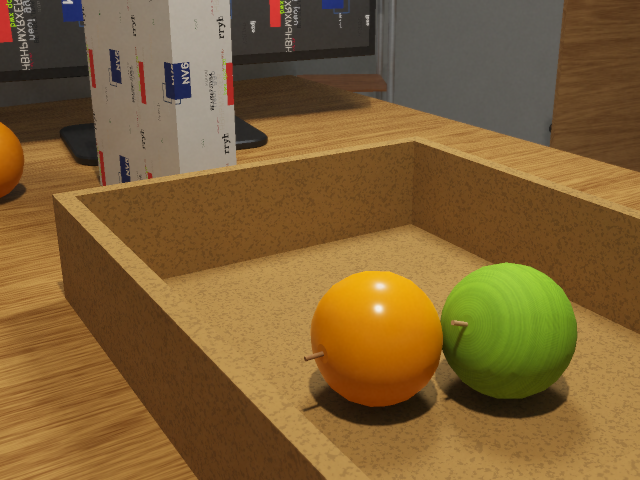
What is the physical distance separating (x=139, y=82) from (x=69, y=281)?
222 mm

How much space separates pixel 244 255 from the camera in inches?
24.37

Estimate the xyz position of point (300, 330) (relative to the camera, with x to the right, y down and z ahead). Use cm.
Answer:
(-1.2, 5.7, 51.5)

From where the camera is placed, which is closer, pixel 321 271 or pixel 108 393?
pixel 108 393

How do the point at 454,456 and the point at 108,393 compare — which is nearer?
the point at 454,456

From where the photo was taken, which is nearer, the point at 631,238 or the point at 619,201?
the point at 631,238

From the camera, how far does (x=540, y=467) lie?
1.261ft

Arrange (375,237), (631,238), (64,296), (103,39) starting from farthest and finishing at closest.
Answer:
(103,39) → (375,237) → (64,296) → (631,238)

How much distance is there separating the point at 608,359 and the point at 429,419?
127 millimetres

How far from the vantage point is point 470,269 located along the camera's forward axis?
60.4 centimetres

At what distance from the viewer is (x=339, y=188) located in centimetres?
64.5

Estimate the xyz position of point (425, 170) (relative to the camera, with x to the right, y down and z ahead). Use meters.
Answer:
(0.085, -0.056, 0.664)

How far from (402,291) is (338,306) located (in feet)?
0.11

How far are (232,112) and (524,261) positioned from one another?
0.28 metres

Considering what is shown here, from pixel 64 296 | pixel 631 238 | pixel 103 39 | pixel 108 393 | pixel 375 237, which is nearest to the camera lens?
pixel 108 393

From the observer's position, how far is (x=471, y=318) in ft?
1.36

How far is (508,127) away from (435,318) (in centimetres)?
344.9

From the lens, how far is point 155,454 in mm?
400

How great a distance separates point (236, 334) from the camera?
510 mm

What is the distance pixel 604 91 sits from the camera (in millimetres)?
1954

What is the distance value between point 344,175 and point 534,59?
313.1 cm

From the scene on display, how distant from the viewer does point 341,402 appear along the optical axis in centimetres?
43.7

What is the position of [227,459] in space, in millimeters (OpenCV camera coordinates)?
(-38, 91, 341)
